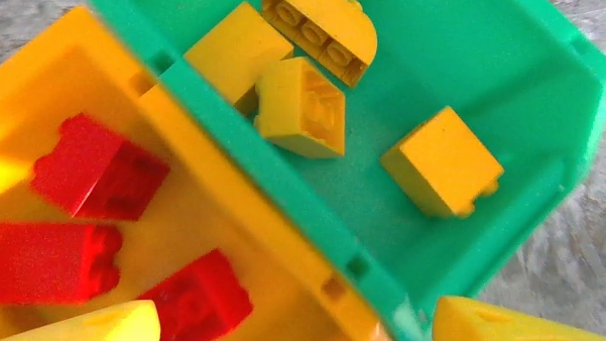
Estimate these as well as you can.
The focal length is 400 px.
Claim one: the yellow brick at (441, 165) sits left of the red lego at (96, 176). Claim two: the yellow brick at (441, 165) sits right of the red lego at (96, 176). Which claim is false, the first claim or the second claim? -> the first claim
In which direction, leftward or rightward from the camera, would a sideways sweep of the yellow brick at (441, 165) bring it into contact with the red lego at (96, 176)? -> leftward
